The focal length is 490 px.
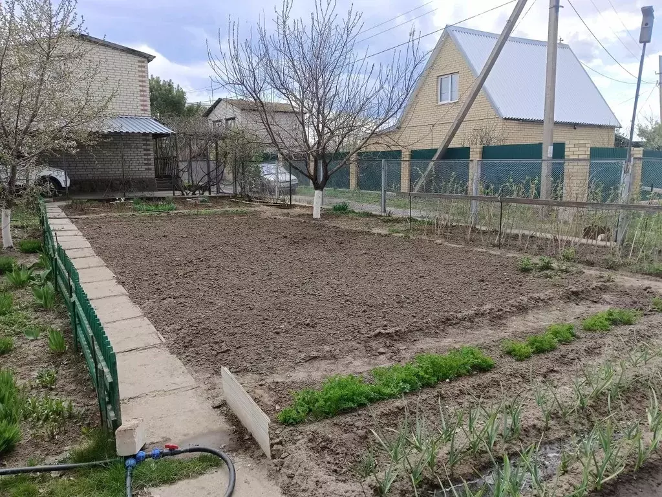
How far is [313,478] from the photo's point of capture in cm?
241

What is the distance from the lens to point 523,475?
2297 mm

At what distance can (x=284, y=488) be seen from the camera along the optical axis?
2.38m

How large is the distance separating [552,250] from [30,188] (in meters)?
8.58

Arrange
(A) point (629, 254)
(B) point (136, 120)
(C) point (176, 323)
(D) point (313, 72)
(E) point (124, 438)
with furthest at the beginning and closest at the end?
(B) point (136, 120) → (D) point (313, 72) → (A) point (629, 254) → (C) point (176, 323) → (E) point (124, 438)

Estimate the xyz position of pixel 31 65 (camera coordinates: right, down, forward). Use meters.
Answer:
(-4.46, -2.73, 7.29)

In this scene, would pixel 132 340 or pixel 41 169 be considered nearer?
pixel 132 340

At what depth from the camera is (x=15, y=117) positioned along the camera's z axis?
24.3ft

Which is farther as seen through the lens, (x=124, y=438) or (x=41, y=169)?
(x=41, y=169)

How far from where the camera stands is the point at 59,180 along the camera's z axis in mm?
16766

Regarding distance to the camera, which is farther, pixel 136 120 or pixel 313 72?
pixel 136 120

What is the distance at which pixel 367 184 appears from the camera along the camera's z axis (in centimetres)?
1761

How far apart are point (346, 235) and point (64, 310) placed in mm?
5936

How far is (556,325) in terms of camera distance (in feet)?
14.8

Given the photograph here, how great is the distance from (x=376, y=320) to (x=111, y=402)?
8.76 ft

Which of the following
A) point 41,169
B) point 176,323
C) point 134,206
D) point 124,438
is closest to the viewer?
point 124,438

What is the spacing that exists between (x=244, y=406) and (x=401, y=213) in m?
11.1

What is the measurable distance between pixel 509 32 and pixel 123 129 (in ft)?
43.4

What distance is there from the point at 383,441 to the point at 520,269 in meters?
5.09

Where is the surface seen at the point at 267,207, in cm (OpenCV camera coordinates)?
(-207, -135, 1609)

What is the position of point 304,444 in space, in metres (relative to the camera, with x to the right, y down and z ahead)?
(-0.15, 1.07, 2.68)

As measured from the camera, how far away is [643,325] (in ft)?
15.2

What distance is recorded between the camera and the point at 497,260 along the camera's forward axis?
753 centimetres
